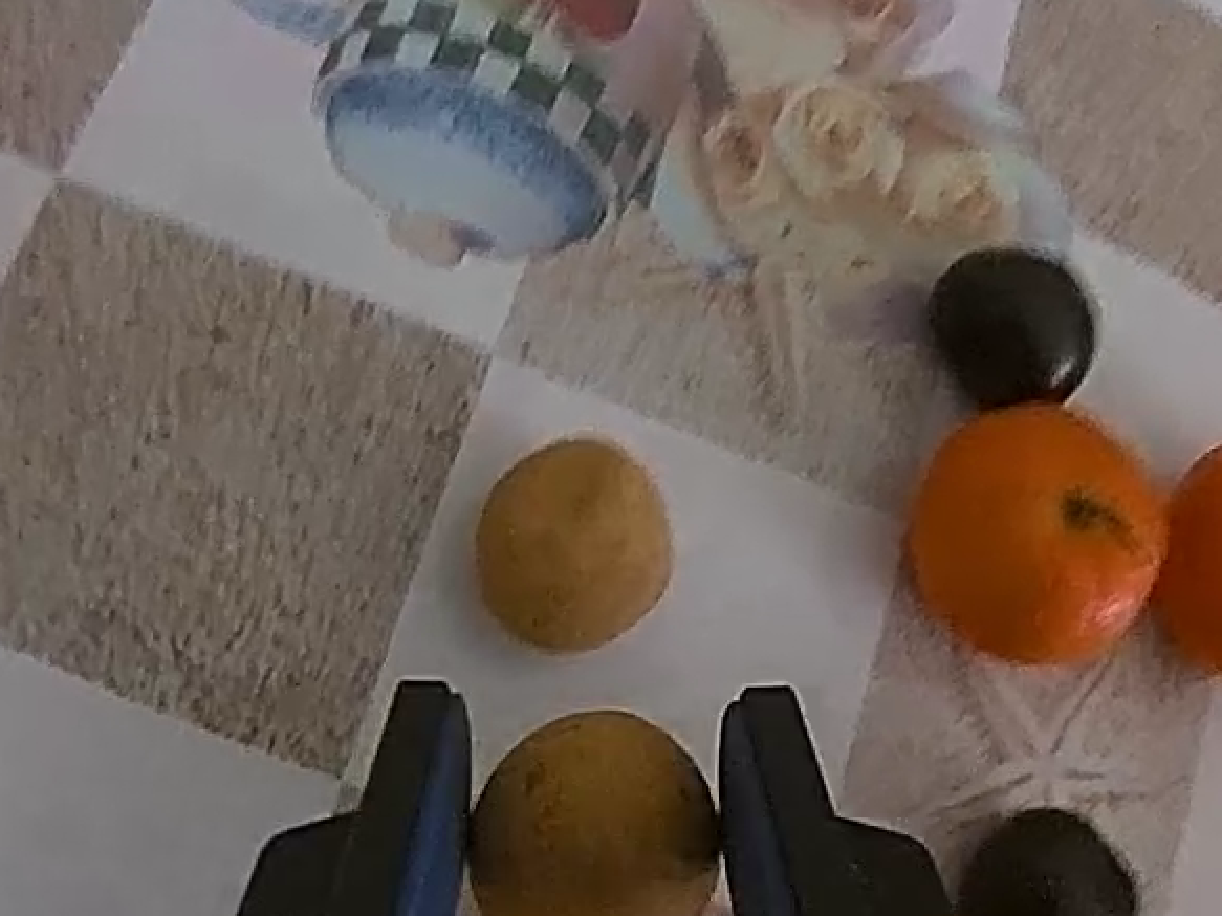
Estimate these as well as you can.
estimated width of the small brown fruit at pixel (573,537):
24 millimeters
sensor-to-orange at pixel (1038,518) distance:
164 millimeters
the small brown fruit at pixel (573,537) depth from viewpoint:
155 millimeters
